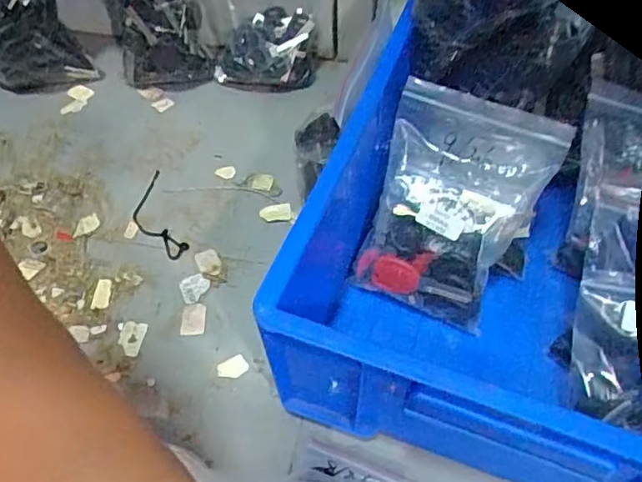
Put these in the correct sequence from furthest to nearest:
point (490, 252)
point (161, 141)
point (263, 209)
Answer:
point (161, 141) > point (263, 209) > point (490, 252)

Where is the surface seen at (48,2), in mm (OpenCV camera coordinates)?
(-274, -240, 583)

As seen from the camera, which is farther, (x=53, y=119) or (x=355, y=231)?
(x=53, y=119)

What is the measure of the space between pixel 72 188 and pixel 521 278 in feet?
1.405

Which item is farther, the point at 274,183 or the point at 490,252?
the point at 274,183

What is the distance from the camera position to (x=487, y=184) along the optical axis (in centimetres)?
43.7

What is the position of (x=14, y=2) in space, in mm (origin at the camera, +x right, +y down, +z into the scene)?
(-303, -236, 572)

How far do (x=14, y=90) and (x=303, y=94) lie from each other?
12.83 inches

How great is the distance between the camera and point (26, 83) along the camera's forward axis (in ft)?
2.097

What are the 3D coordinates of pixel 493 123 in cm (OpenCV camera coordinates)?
(13.0, -8.9, 43.7)

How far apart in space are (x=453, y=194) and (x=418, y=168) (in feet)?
0.113

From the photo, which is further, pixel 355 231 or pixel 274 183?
pixel 274 183

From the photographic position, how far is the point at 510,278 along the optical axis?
0.485 metres

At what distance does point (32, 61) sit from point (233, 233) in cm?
30.7

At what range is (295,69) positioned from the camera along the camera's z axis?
0.627 metres

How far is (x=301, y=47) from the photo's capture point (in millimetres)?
614

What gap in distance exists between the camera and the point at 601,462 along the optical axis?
38.6cm

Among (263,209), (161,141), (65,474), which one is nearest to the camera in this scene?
(65,474)

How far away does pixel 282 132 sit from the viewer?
586 millimetres

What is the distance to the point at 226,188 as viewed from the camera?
564mm

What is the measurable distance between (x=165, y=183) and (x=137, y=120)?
97 millimetres

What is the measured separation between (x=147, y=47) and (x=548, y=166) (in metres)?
0.422

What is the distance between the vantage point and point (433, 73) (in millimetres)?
472
